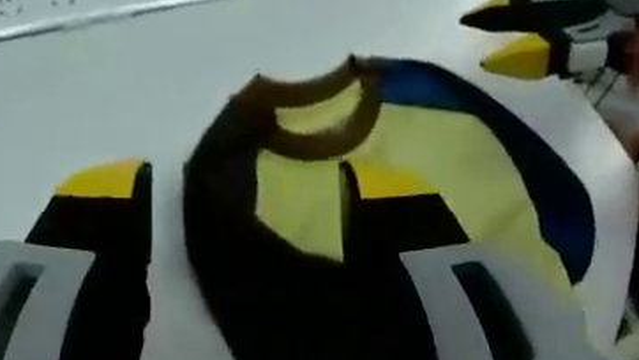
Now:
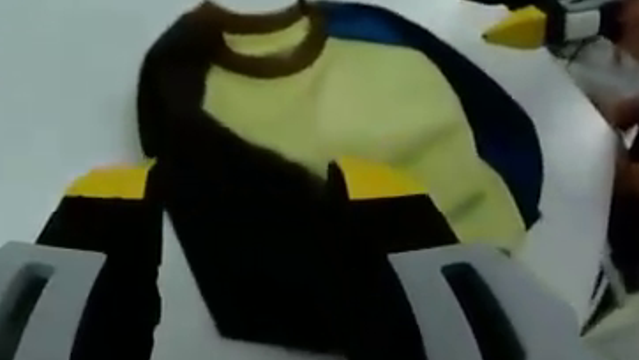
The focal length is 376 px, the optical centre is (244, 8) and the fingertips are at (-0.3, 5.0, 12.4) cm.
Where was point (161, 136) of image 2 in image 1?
[207, 229]
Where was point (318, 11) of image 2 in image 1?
[370, 71]
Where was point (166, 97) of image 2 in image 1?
[216, 201]
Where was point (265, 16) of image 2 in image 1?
[316, 83]
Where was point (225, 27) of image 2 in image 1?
[275, 102]
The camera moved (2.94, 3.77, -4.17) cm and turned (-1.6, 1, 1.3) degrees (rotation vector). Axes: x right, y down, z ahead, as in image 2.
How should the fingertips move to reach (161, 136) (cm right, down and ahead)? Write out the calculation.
Match in image 1: (207, 229)
Lens distortion: too large to triangulate
Depth by eye: about 19.9 cm
Right of the camera: about -4.7 cm
Down from the camera: about 7.2 cm
Offset = (right, down, depth) - fingertips = (-4.7, 7.2, 19.9) - (-0.3, 5.0, 12.4) = (-4.4, 2.2, 7.5) cm
Between the fingers? no
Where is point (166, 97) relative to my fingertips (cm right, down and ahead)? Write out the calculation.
Match in image 1: (216, 201)
Lens distortion: too large to triangulate
Depth by eye: about 21.1 cm
Right of the camera: about -4.5 cm
Down from the camera: about 5.2 cm
Offset = (right, down, depth) - fingertips = (-4.5, 5.2, 21.1) - (-0.3, 5.0, 12.4) = (-4.2, 0.2, 8.7) cm
Between the fingers? no
